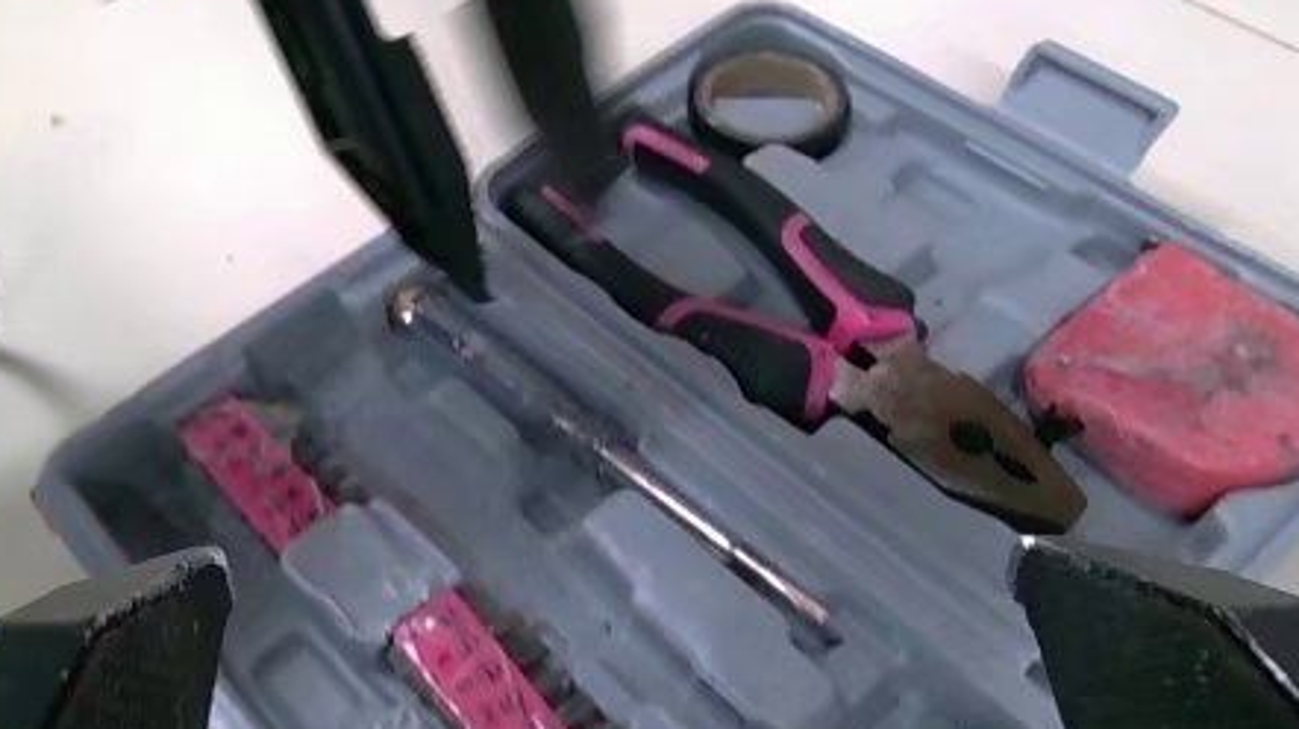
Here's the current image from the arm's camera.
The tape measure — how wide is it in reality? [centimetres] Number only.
5.9
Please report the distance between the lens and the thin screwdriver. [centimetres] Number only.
25.4
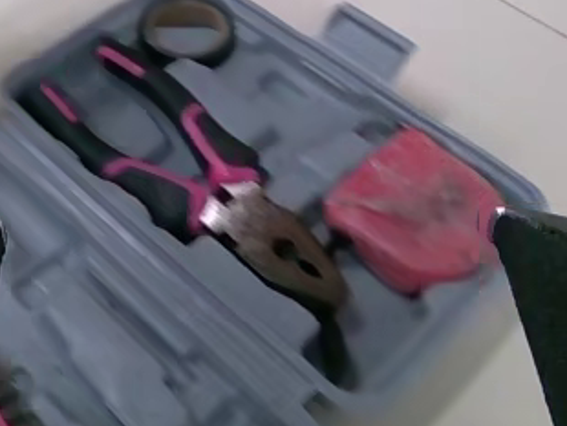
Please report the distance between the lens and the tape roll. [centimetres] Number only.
34.2
